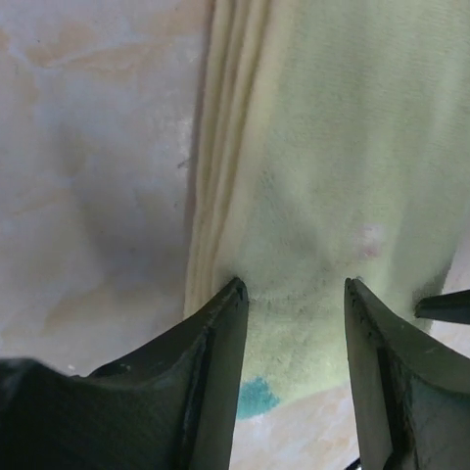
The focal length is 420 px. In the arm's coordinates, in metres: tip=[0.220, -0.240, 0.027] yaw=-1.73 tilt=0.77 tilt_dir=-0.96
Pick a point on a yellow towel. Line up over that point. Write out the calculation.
Yellow towel: at (357, 92)
Spot straight below the gripper: (286, 284)
Gap right in the picture ~ 0.027 m
Gap up in the picture ~ 0.065 m
Picture right, in the arm's axes = (cos(yaw), sin(yaw)) = (cos(-1.73), sin(-1.73)) = (-0.159, -0.987)
Picture up, in the arm's axes = (-sin(yaw), cos(yaw)) = (0.987, -0.159)
Move = gap right * picture right + gap up * picture up = 0.027 * (-0.159, -0.987) + 0.065 * (0.987, -0.159) = (0.060, -0.037) m
Goal = tip + move = (0.220, -0.240) + (0.060, -0.037) = (0.280, -0.277) m
Distance to move = sqrt(0.060**2 + (-0.037)**2) = 0.070 m
Lined up before the move (within 0.02 m)? 0.070 >= 0.02, so no
